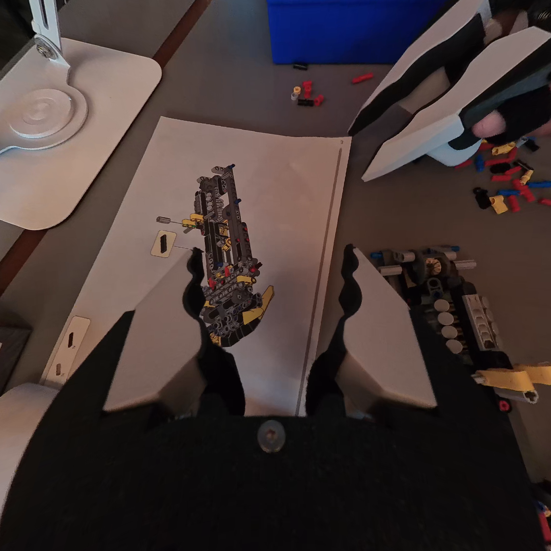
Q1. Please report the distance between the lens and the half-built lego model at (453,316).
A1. 15.2 centimetres

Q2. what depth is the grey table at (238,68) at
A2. 25.8 centimetres

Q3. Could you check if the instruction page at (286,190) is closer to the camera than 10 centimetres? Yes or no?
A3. no

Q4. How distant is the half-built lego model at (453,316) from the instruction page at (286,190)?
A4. 16.0 centimetres

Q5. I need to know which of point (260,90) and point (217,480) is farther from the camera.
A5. point (260,90)

